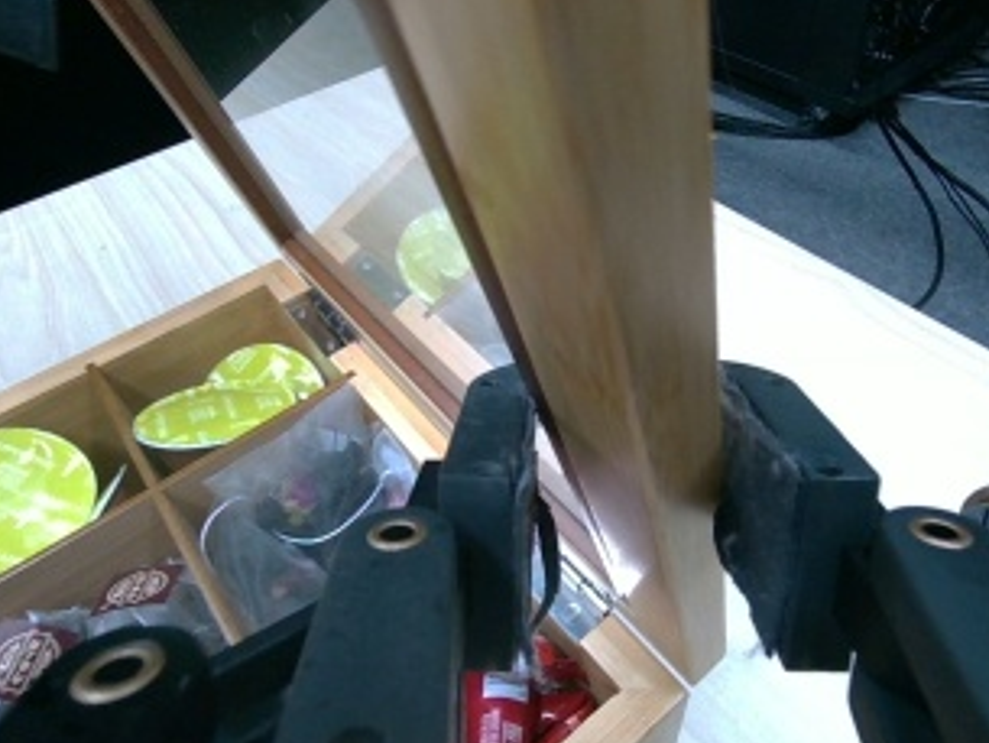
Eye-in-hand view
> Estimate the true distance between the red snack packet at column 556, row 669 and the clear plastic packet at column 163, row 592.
Roughly 11.2 centimetres
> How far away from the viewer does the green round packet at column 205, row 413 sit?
Roughly 24.4 centimetres
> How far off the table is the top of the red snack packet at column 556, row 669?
Roughly 7.1 centimetres
